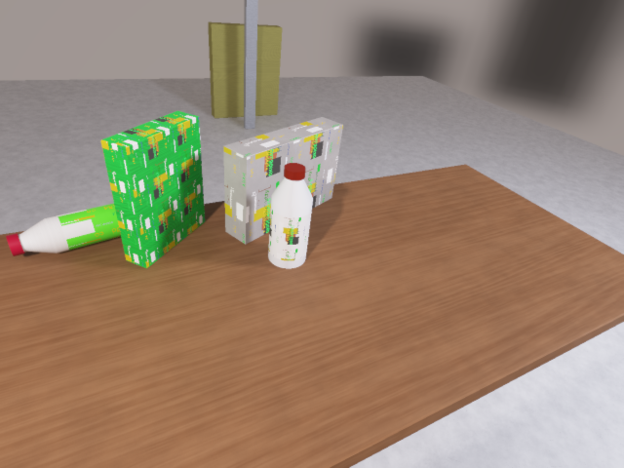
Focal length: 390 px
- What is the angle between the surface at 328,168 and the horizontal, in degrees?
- 90 deg.
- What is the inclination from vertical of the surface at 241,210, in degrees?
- 0 deg.
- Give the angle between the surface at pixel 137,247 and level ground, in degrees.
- 90 deg.
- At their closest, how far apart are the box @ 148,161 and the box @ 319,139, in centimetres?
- 4.5 cm.
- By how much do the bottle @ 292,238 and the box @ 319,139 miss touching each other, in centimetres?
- 3.7 cm.
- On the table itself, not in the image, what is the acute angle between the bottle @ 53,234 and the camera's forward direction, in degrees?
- 48 deg.
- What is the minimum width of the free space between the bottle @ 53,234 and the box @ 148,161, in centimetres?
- 2.4 cm.
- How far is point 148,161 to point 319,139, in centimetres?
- 28.8 cm.
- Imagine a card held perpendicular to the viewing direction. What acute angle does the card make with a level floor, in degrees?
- 55 deg.
